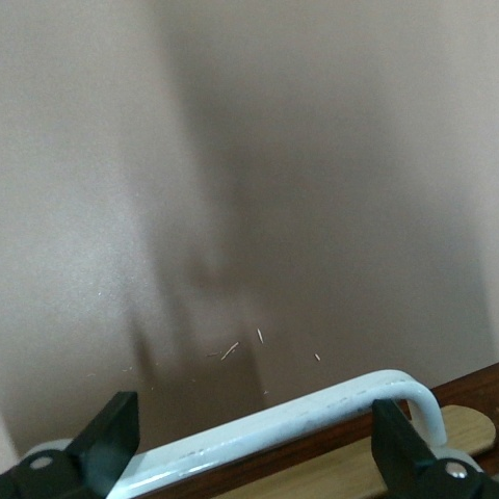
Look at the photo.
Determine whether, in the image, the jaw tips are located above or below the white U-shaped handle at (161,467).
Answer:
Above
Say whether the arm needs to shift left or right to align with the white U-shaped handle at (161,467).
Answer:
Left
